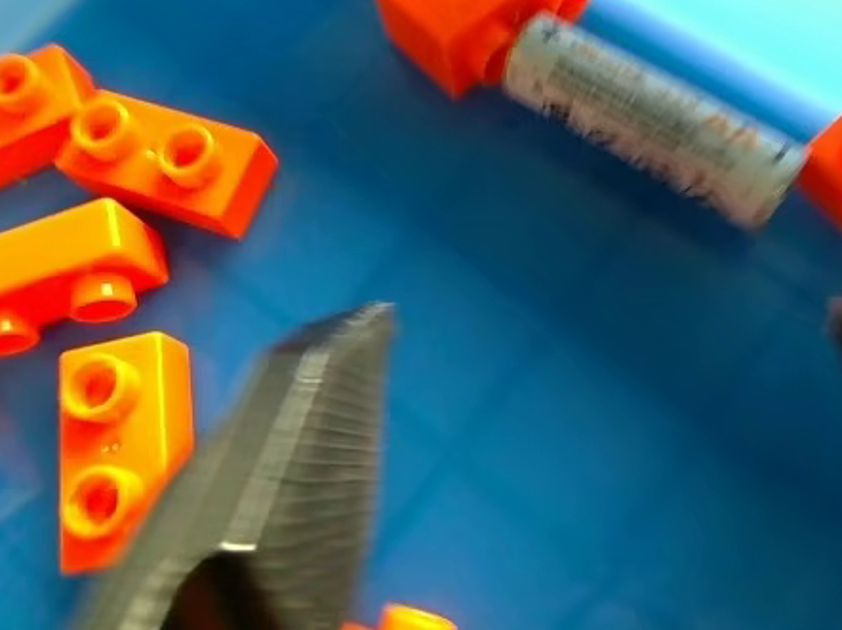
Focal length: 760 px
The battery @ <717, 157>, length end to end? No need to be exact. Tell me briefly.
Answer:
The actual length of the battery @ <717, 157> is close to 48mm.
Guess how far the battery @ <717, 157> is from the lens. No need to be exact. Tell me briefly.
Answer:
From the viewpoint of this photo, the battery @ <717, 157> is 115mm away.
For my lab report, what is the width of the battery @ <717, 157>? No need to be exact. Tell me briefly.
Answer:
In reality, the battery @ <717, 157> is 15mm wide.
